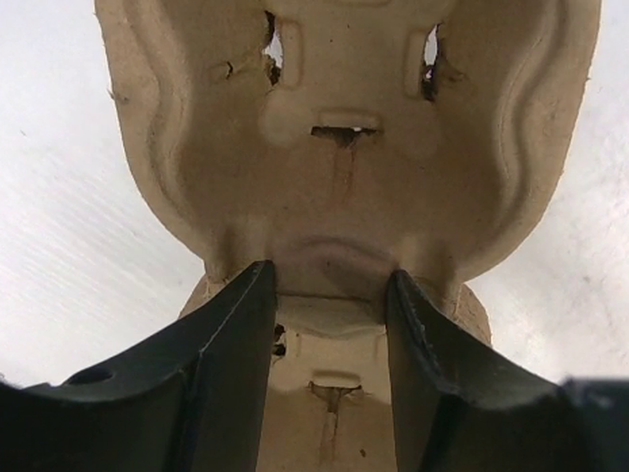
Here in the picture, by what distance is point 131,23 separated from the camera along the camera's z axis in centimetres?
11.6

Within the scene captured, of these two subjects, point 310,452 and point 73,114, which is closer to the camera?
point 310,452

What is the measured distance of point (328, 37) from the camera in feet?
0.439

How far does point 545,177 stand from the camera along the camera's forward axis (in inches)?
4.85

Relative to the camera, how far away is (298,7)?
12.9cm

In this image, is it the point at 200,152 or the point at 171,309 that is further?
the point at 171,309

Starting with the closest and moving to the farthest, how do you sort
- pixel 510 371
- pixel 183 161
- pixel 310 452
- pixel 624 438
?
pixel 624 438 → pixel 510 371 → pixel 183 161 → pixel 310 452

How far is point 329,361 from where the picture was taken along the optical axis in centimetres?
17.0

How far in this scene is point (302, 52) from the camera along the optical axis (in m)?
0.137

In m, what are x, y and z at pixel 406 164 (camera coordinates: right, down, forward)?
(0.025, -0.020, 0.145)

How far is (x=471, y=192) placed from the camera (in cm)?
13.5

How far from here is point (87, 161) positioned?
248mm

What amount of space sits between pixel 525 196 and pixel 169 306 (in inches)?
8.23

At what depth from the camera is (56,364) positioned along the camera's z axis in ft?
1.027

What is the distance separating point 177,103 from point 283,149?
0.033m

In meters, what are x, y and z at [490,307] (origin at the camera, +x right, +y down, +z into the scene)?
(0.091, 0.037, 0.270)

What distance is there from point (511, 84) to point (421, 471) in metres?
0.084

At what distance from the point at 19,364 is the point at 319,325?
0.240 m

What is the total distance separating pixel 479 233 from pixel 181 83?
0.082 meters

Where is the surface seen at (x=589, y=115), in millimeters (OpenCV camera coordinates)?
(118, -52, 218)

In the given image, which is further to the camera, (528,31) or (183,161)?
(183,161)

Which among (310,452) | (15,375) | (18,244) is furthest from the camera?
(15,375)

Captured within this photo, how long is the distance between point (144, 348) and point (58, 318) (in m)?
0.234
